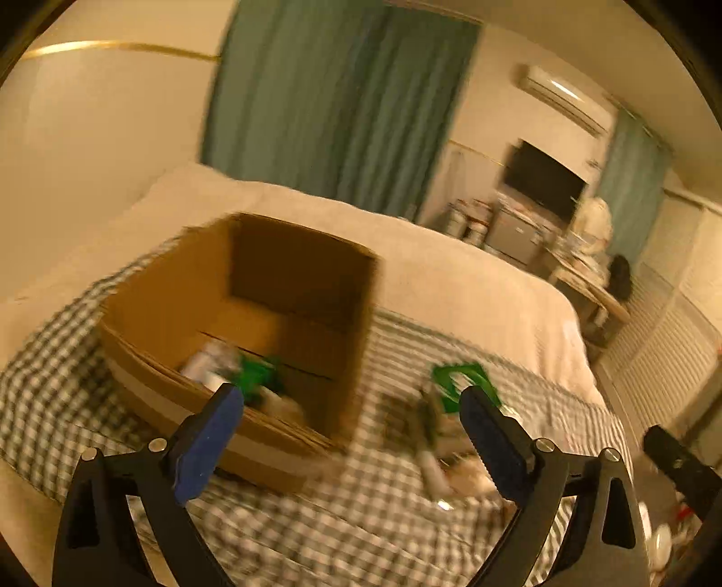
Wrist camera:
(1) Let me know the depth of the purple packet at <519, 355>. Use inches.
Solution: not found
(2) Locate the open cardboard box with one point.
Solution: <180, 289>
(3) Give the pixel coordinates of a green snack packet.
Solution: <254, 377>
